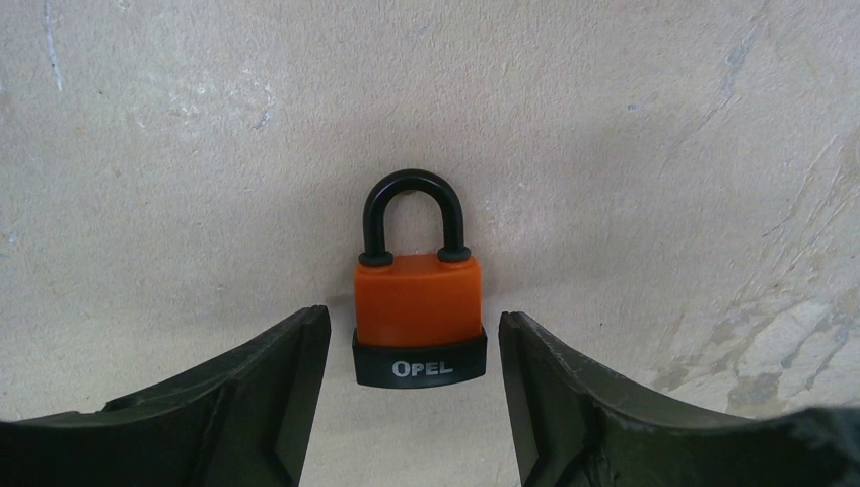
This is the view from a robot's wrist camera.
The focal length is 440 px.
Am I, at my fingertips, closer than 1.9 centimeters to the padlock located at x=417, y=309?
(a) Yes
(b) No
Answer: (a)
